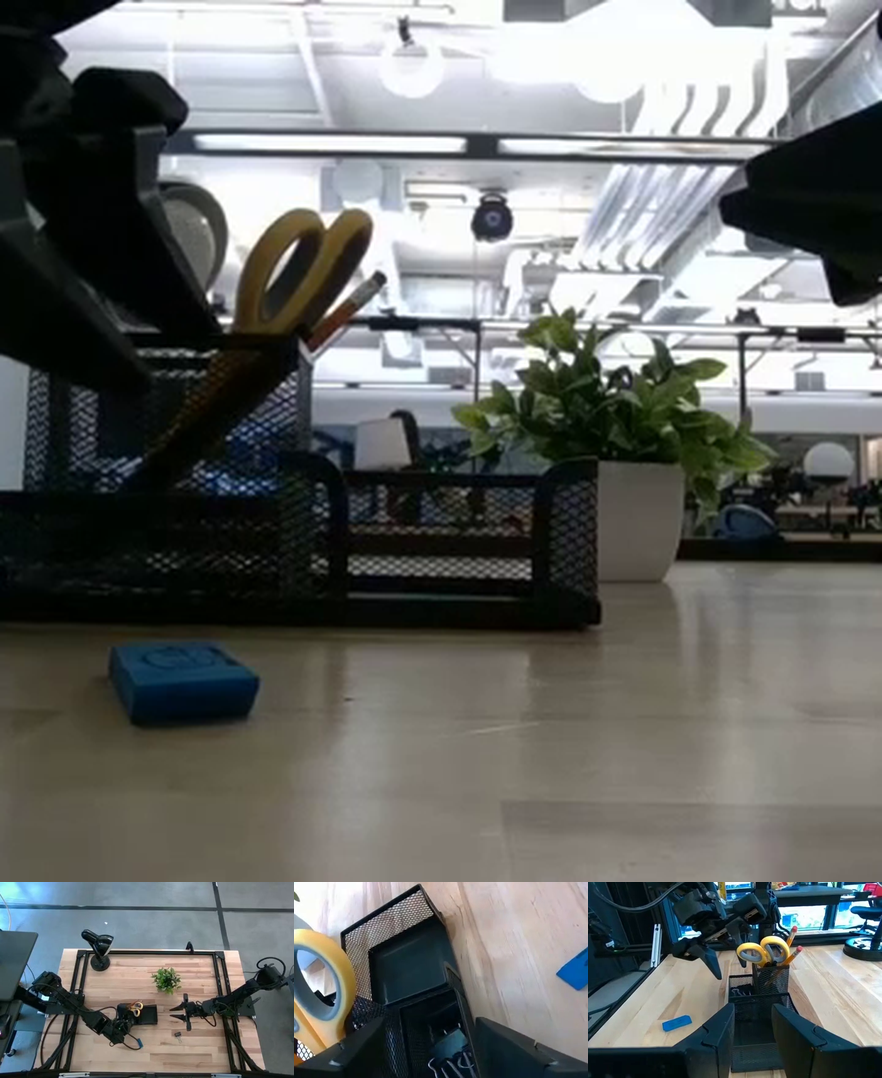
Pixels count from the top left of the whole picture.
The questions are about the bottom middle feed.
Question: State the gripper-frame displacement from the fingertips to the black binder clip at pixel 449,1059.
Answer: 19mm right / 59mm down / 48mm forward.

